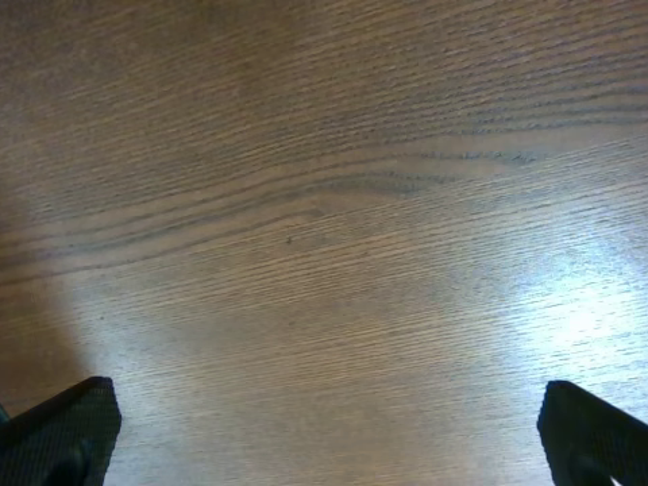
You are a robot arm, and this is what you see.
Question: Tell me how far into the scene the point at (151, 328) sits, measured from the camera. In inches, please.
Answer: 9.5

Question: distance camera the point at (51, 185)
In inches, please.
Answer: 8.3

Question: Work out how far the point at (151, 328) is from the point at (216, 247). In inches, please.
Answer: 2.6

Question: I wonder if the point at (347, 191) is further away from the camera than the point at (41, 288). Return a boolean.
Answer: false

